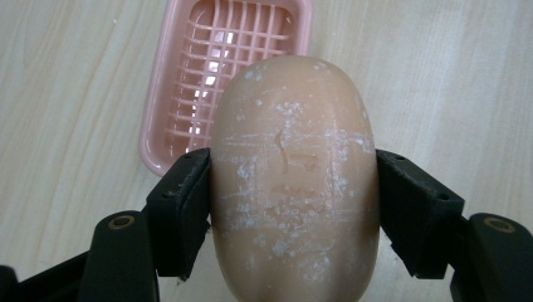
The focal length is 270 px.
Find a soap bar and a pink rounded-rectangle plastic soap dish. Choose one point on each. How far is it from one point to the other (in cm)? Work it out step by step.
Soap bar: pixel (294, 204), depth ≈ 7.5 cm
Pink rounded-rectangle plastic soap dish: pixel (220, 34), depth ≈ 17.2 cm
Offset across the image ≈ 9.6 cm
Depth offset = 17.2 - 7.5 = 9.7 cm
Total distance = √(offset across the image² + depth offset²) = √(9.6² + 9.7²) = 13.6 cm
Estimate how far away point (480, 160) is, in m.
0.17
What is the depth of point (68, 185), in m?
0.19
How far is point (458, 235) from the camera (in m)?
0.07
